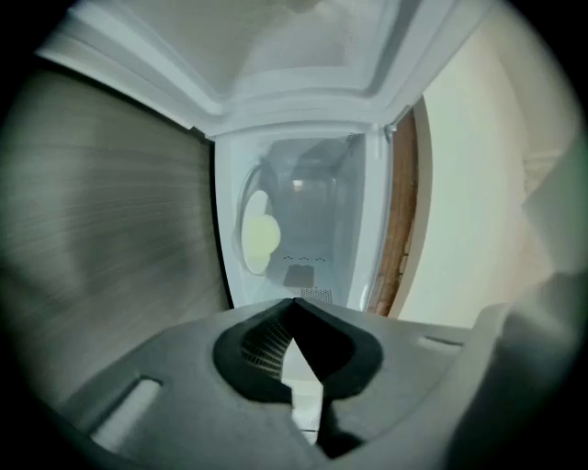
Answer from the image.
1. What depth would a depth sensor at the camera report for the surface at (189, 149) in mm? No need to be exact. Write numbers in words.
one hundred forty-four millimetres
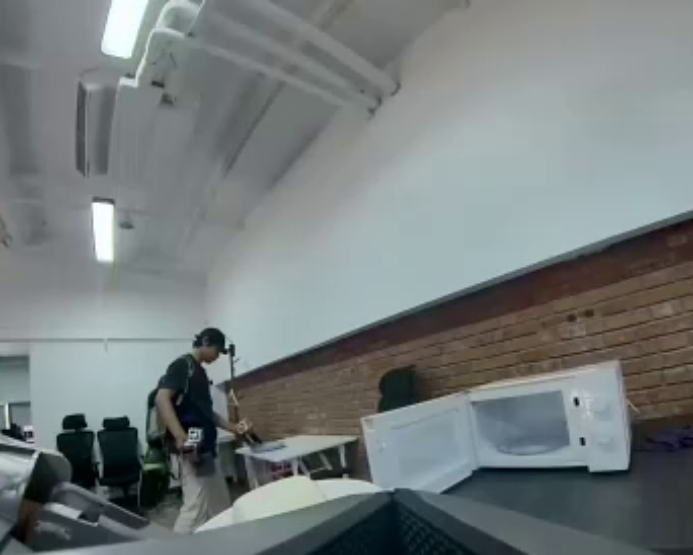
2. What depth would a depth sensor at the camera report for the microwave @ (544, 420) in mm? No need to be exact. Write numbers in words.
eight hundred thirty-nine millimetres
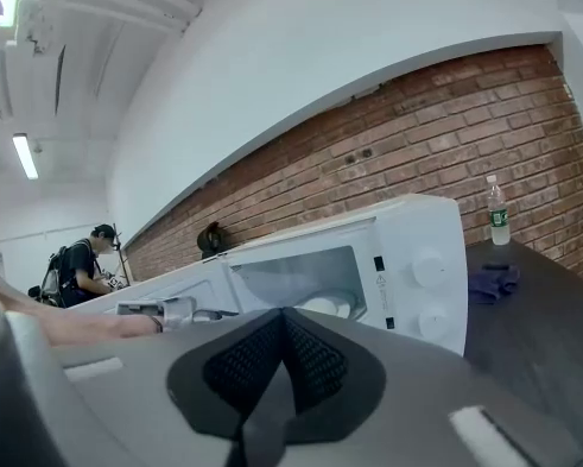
3. What depth would a depth sensor at the camera report for the surface at (407, 86) in mm? No need to be exact. Write numbers in words.
four hundred ninety-eight millimetres
